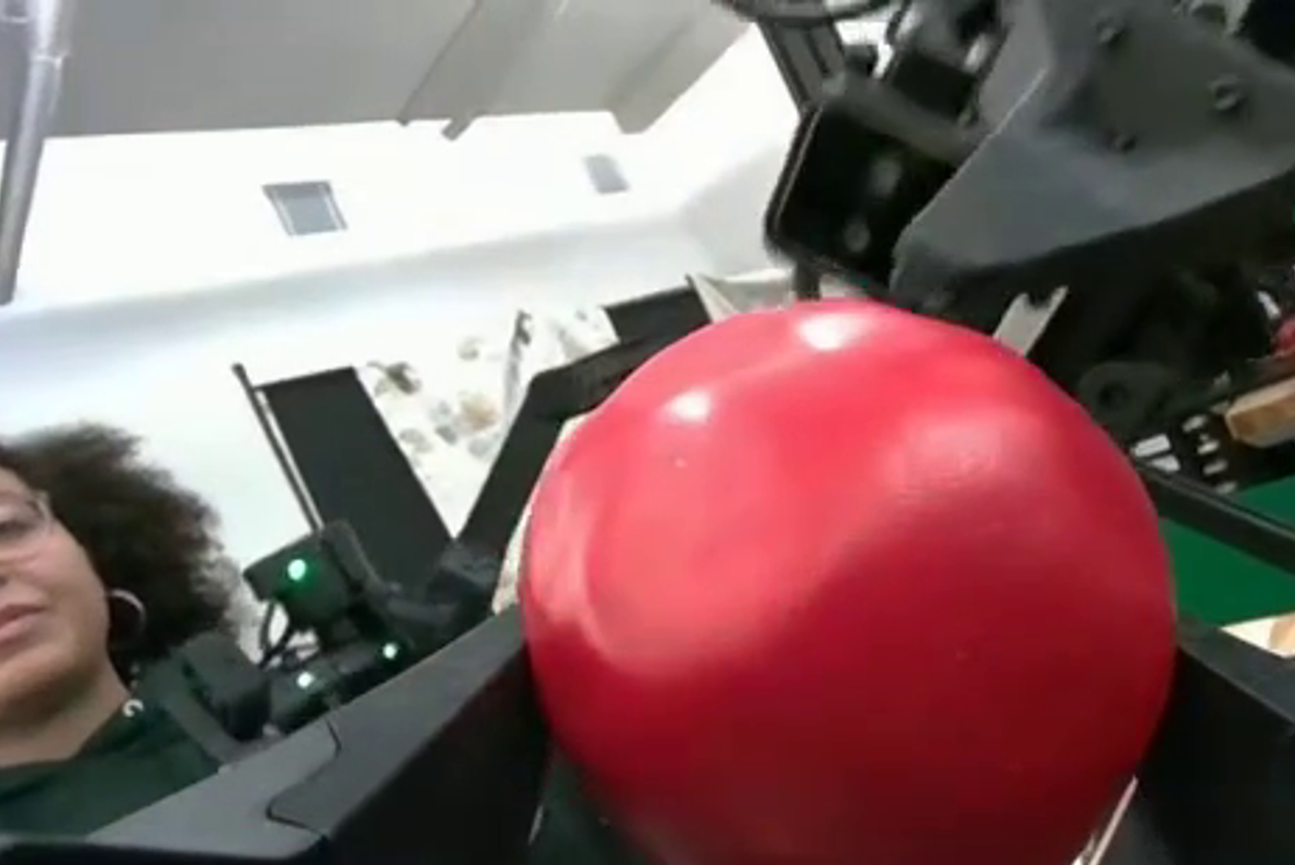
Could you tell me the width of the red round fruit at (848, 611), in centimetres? I'd put it at 6.1 centimetres.
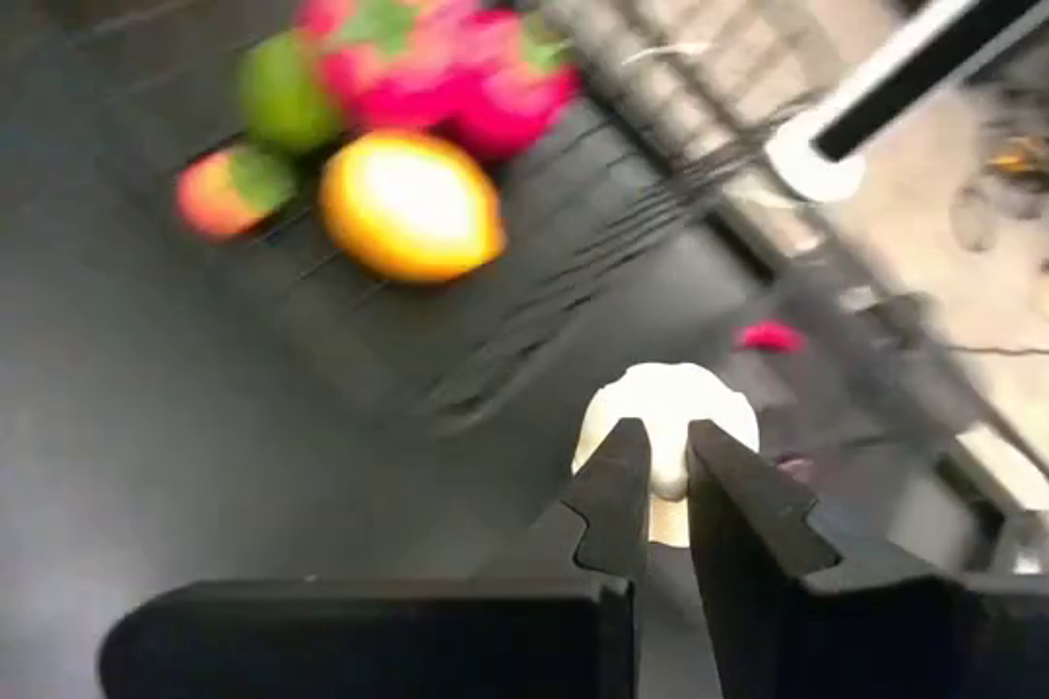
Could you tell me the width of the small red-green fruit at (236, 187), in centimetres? I'd put it at 3.5 centimetres.
